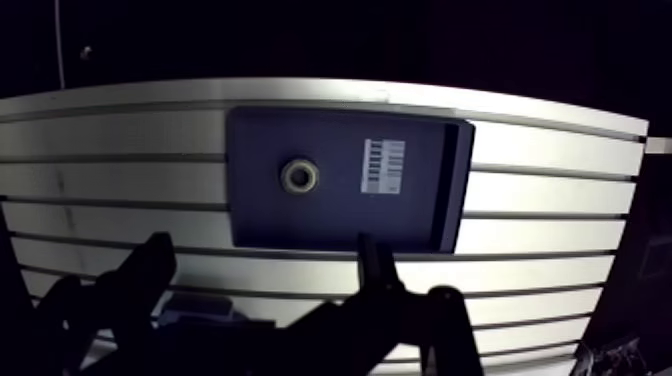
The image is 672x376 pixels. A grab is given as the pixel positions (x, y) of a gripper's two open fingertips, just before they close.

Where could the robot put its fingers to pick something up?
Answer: [[428, 189], [469, 191]]

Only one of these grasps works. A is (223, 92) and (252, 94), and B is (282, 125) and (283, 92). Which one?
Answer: B

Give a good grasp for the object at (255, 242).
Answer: [[222, 176], [249, 178]]

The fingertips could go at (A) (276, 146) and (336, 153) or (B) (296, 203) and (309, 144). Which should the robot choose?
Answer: B

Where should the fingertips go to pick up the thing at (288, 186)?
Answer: [[272, 168], [330, 180]]

